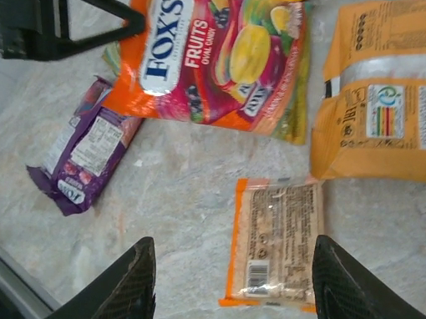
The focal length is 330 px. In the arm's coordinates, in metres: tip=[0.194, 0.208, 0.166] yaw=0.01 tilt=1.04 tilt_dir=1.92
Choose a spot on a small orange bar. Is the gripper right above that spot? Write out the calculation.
Small orange bar: pixel (280, 238)
Spot straight below the gripper: (350, 285)
Error right in the image ~ -0.042 m
Error up in the image ~ 0.032 m
Image right, in the arm's axes = (cos(yaw), sin(yaw)) = (cos(0.01), sin(0.01)) = (1.000, 0.010)
Image up, in the arm's axes = (-sin(yaw), cos(yaw)) = (-0.010, 1.000)
Move = error right * image right + error up * image up = -0.042 * (1.000, 0.010) + 0.032 * (-0.010, 1.000) = (-0.042, 0.032) m
Goal = tip + move = (0.194, 0.208) + (-0.042, 0.032) = (0.152, 0.240) m
Length of the move = sqrt((-0.042)**2 + 0.032**2) = 0.053 m
Lined up (within 0.02 m)? 0.053 >= 0.02, so no
